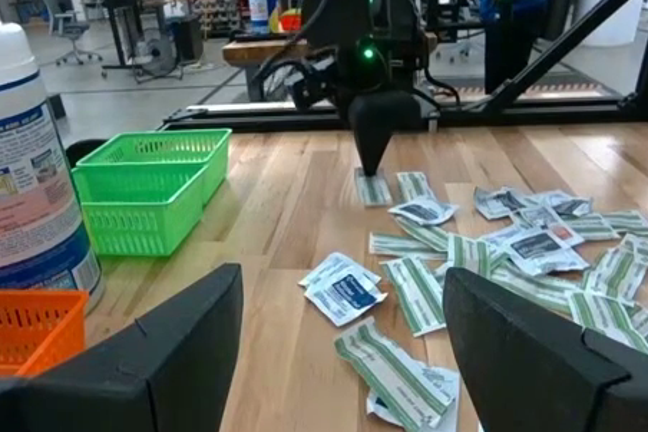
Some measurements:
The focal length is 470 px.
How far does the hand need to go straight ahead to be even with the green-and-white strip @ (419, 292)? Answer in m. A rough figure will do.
0.23

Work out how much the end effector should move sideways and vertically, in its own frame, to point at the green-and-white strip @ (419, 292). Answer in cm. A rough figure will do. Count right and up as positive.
(+7, -13)

